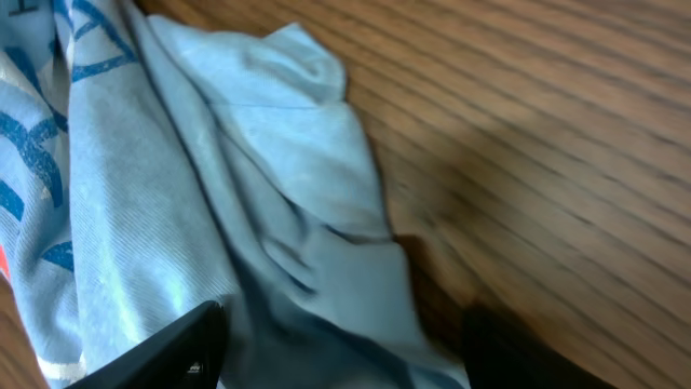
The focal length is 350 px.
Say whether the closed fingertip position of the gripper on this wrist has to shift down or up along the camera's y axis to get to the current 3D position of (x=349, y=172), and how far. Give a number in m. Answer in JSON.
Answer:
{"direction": "up", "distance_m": 0.041}

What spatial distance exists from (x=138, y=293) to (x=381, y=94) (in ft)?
0.314

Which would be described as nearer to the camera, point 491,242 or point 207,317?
point 207,317

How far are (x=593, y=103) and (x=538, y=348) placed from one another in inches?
2.93

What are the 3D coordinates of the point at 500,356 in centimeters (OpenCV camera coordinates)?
(3.3, 3.4, 7.3)

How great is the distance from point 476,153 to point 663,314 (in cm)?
6.5

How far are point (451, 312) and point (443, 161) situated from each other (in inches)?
1.91

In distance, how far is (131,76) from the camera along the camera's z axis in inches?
4.60

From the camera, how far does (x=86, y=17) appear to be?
0.119m

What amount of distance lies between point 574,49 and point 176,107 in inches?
5.03

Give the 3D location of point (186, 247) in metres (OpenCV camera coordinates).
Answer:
(-0.044, 0.015, 0.097)

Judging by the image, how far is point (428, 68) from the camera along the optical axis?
11.7cm

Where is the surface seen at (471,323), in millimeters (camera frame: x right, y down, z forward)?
(33, 33, 89)

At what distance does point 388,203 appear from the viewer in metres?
0.119

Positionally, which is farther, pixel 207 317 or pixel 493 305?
pixel 493 305

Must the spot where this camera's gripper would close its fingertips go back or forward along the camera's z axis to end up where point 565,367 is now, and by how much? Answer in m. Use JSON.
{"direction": "back", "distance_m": 0.035}

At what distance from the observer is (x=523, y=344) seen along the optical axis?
0.068 metres

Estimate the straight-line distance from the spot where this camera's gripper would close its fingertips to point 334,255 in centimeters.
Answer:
2.0

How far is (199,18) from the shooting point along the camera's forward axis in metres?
0.149

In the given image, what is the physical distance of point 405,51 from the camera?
11.9cm

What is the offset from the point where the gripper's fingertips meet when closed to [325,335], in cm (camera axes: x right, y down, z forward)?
(-0.5, 0.7, 0.8)

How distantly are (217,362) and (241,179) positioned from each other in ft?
0.181

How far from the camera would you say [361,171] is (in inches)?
4.39

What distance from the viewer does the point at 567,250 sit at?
0.333 ft

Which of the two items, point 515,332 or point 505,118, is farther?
point 505,118
